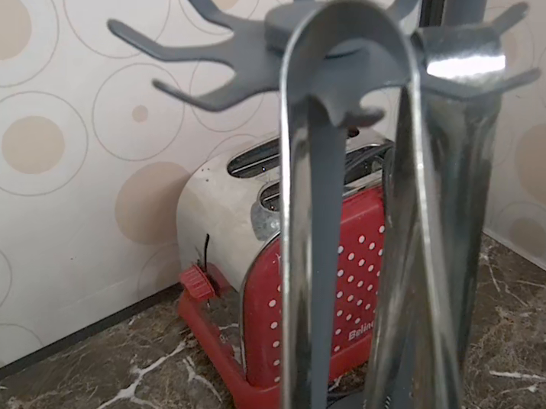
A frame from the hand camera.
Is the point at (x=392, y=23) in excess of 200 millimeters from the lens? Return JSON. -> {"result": false}
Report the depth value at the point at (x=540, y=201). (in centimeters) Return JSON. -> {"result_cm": 70}
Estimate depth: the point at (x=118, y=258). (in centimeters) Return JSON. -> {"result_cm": 63}
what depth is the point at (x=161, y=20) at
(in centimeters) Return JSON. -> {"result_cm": 53}
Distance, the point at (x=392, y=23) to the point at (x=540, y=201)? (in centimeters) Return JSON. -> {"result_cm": 71}
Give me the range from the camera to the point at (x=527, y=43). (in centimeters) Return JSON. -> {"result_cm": 65}
